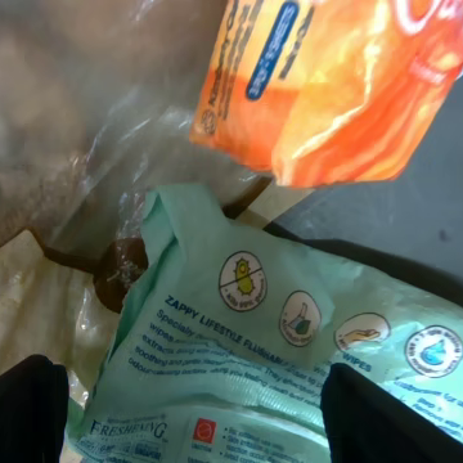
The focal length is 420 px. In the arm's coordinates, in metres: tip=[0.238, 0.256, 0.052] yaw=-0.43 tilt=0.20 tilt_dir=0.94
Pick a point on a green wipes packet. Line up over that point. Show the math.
Green wipes packet: pixel (254, 309)
Going straight down, the gripper lands at: (186, 380)
Error right in the picture ≈ 0.013 m
Error up in the picture ≈ 0.021 m
Picture right, in the arm's axes = (cos(yaw), sin(yaw)) = (cos(-0.43), sin(-0.43)) = (0.909, -0.417)
Picture up, in the arm's axes = (-sin(yaw), cos(yaw)) = (0.417, 0.909)
Move = error right * picture right + error up * picture up = 0.013 * (0.909, -0.417) + 0.021 * (0.417, 0.909) = (0.021, 0.014) m
Target = tip + move = (0.238, 0.256) + (0.021, 0.014) = (0.259, 0.270) m
Length of the move = sqrt(0.021^2 + 0.014^2) = 0.025 m
Already lined up (within 0.02 m)? 0.025 >= 0.02, so no
